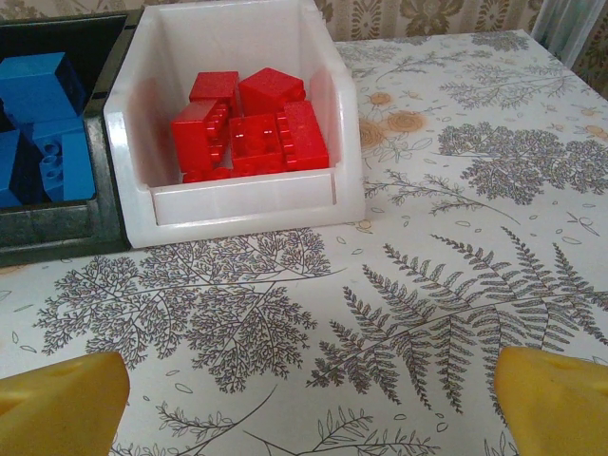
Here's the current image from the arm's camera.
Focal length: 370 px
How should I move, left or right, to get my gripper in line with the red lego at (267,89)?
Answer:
left
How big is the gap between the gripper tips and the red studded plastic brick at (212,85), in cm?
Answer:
The fingertips are 23.2 cm from the red studded plastic brick at (212,85).
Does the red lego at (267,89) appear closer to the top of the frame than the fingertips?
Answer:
Yes.
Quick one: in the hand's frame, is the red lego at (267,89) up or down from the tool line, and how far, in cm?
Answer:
The TCP, moving up or down in the tool frame to center on the red lego at (267,89), needs to go 4.9 cm up.
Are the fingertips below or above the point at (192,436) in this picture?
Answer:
In the picture, the fingertips are above the point at (192,436).
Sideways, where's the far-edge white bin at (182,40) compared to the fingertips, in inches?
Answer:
Approximately 3.6 in to the left.
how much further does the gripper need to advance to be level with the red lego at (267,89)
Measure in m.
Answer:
Something like 0.213 m.
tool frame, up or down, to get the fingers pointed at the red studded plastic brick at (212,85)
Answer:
In the gripper's own frame, the vertical direction toward the red studded plastic brick at (212,85) is up.
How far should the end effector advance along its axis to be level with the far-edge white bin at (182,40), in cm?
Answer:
Around 23.5 cm forward.
